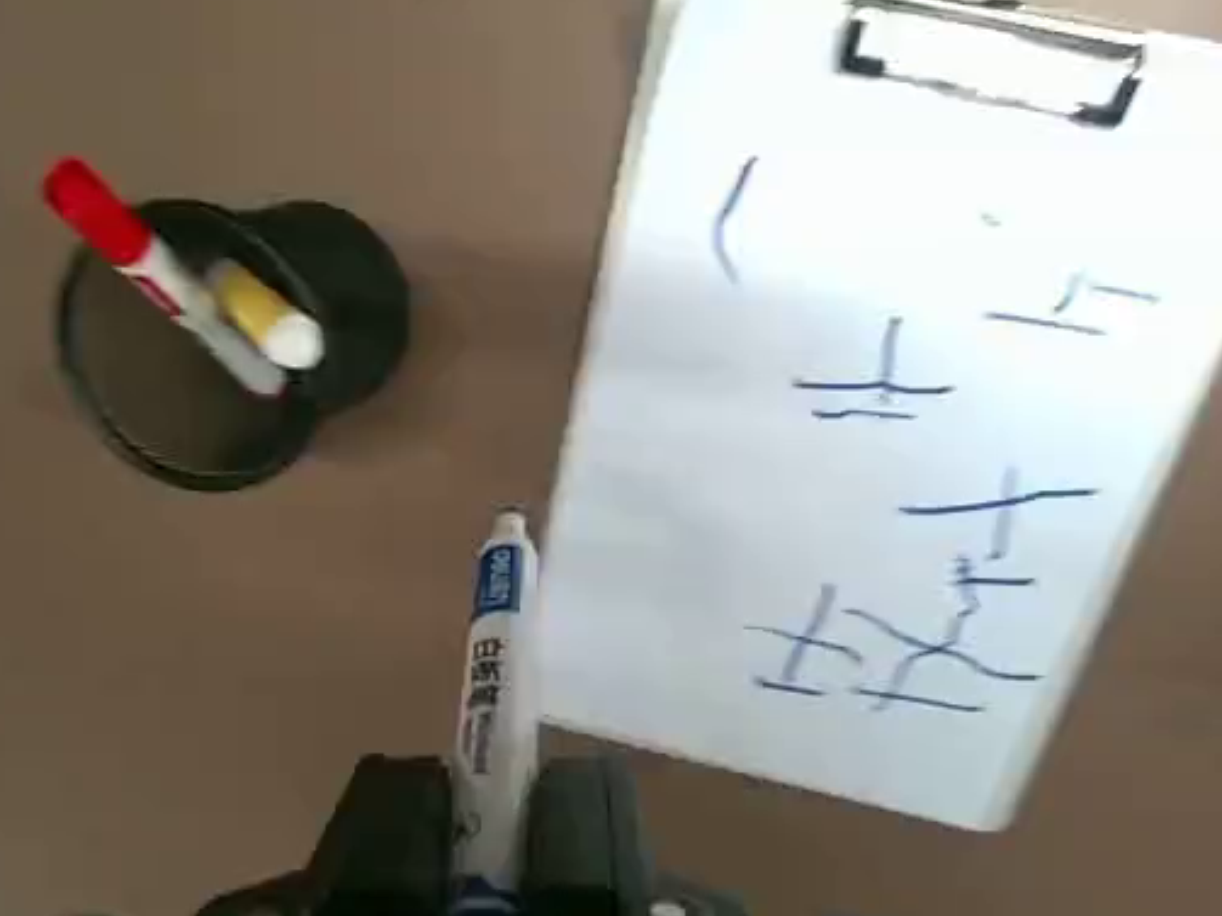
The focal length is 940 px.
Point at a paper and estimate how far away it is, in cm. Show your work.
Pixel: (907, 336)
Edges: (815, 787), (982, 105)
Size in pixels = sqrt((982 - 815)^2 + (787 - 105)^2) = 702 px
Real size: about 27.6 cm
Depth = focal length * real size / size in pixels = 940 * 27.6 / 702 = 37.0 cm
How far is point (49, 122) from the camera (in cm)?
36.3
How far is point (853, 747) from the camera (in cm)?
40.2
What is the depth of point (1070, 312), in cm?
32.9
